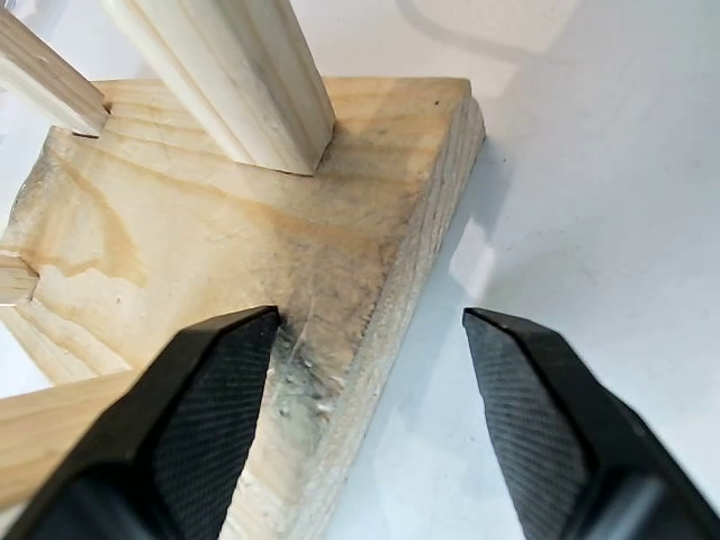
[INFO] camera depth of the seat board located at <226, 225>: 11.9 centimeters.
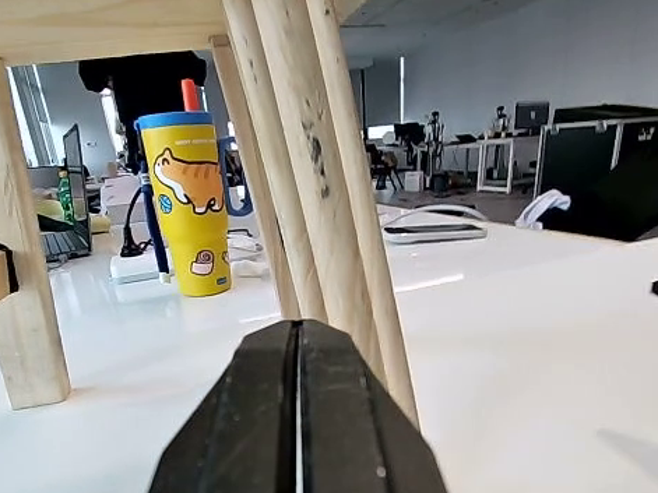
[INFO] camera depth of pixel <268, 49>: 14.8 centimeters.
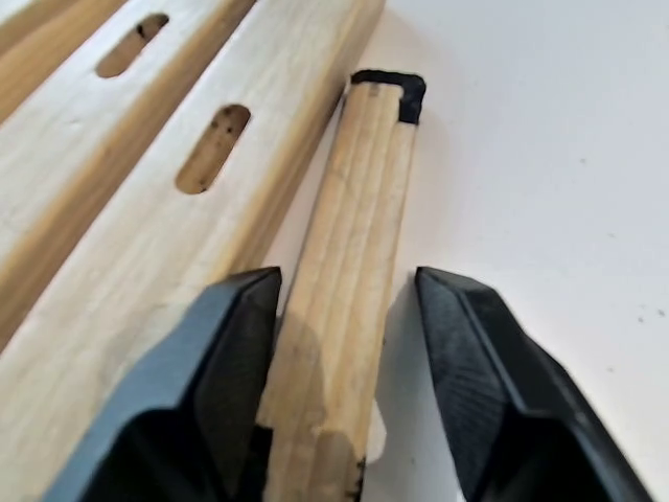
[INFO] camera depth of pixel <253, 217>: 8.9 centimeters.
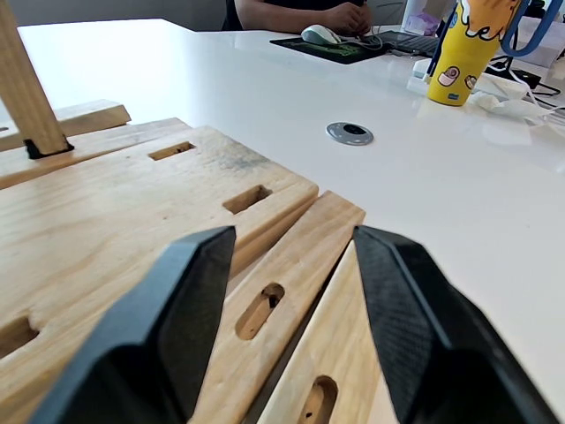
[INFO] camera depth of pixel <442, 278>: 6.4 centimeters.
